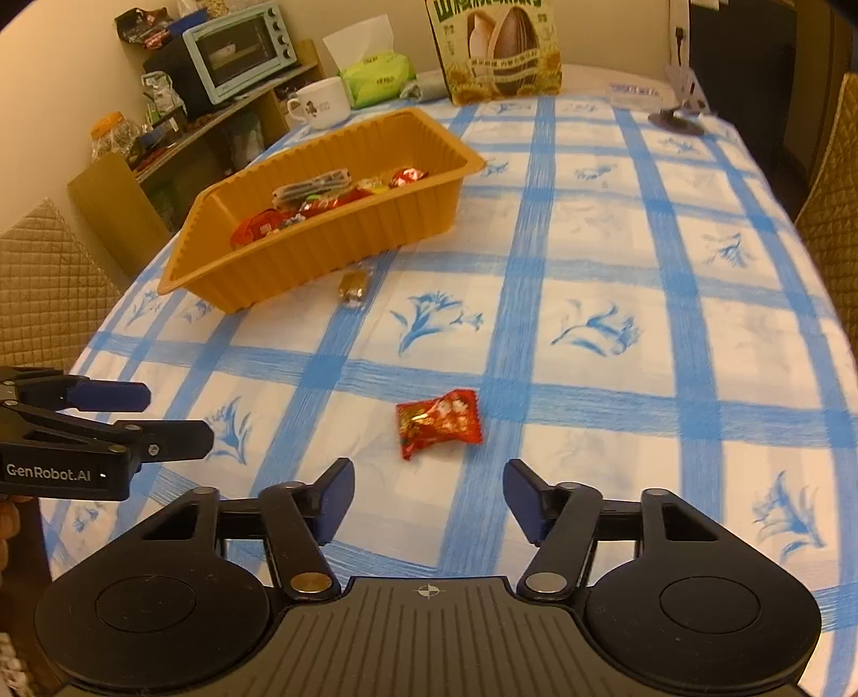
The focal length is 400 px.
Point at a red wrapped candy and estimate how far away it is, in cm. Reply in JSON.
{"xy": [437, 423], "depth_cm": 20.8}
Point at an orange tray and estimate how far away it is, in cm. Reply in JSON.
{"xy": [332, 262], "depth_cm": 31.2}
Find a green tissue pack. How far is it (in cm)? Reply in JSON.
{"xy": [375, 81], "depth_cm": 60.2}
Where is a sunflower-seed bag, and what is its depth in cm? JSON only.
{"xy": [496, 51], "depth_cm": 45.6}
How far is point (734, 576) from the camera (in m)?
0.047
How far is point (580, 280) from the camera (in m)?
0.265
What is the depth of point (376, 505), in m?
0.200
